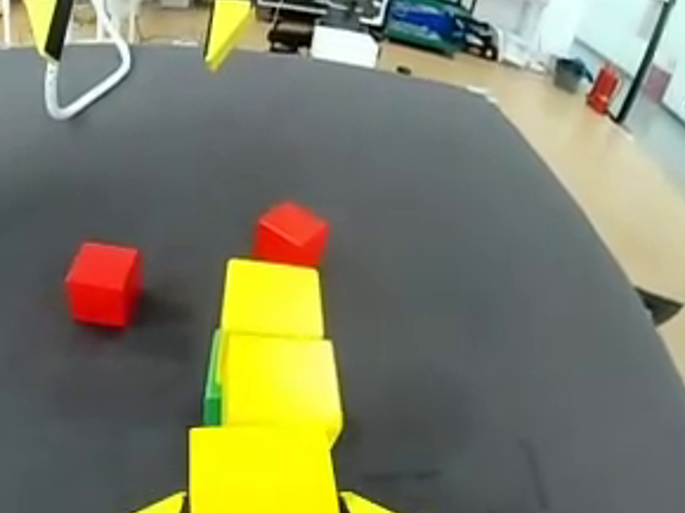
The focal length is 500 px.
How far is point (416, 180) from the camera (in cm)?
38.3
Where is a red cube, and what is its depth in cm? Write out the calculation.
Pixel: (107, 270)
Opposite edges: (98, 325), (109, 245)
Apparent span = √((109 − 98)² + (325 − 245)²) = 81 px
Physical span ≈ 4.0 cm
Distance from the camera = focal length × physical span / apparent span = 500 × 4.0 / 81 = 24.7 cm
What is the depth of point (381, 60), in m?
2.788
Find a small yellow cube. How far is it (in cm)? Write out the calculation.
Pixel: (270, 299)
Opposite edges: (225, 294), (319, 301)
Apparent span = √((319 − 225)² + (301 − 294)²) = 94 px
Physical span ≈ 2.8 cm
Distance from the camera = focal length × physical span / apparent span = 500 × 2.8 / 94 = 14.9 cm
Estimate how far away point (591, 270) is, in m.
0.345
